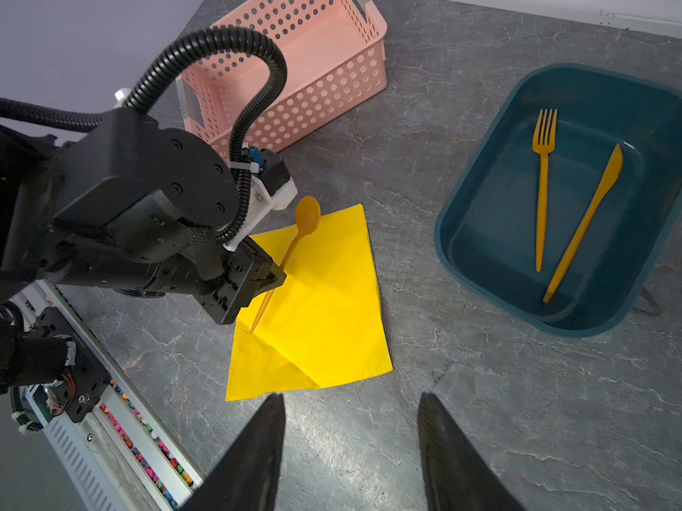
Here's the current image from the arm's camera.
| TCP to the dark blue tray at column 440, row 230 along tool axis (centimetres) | 20.1 |
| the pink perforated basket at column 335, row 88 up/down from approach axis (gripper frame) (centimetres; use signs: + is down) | -9.1 |
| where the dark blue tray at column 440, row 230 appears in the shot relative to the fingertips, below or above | above |
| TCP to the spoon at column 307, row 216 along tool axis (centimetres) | 30.0 |
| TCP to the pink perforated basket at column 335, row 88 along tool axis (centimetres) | 37.6 |
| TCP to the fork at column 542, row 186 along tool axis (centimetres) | 25.2 |
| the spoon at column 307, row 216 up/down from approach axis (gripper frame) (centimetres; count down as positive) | 5.3 |
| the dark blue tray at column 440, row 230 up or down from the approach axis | down |
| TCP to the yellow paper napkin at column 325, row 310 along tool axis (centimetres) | 22.3 |
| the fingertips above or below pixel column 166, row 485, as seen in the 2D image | above |
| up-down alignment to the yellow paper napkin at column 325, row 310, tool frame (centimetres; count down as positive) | 13.9 |
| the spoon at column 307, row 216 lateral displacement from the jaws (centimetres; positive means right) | -5.3 |
